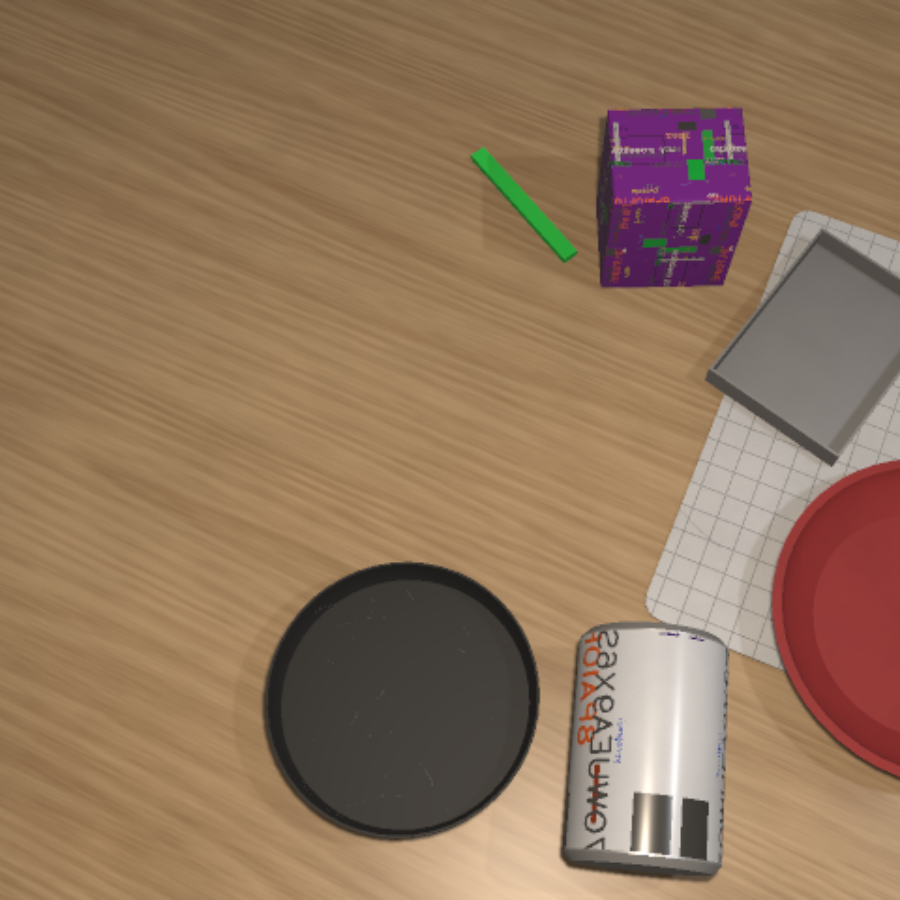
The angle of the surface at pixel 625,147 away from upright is 90°.
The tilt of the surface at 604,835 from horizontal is 34°.
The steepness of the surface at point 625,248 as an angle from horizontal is 90°.
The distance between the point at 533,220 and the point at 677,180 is 119 mm.
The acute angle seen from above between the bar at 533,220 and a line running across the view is 53°.
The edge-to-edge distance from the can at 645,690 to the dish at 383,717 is 19 mm.
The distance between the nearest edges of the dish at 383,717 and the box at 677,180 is 197 mm.
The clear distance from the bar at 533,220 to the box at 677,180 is 13 mm.
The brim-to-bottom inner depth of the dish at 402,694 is 18 mm.
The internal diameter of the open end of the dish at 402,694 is 136 mm.
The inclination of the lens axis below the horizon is 69°.
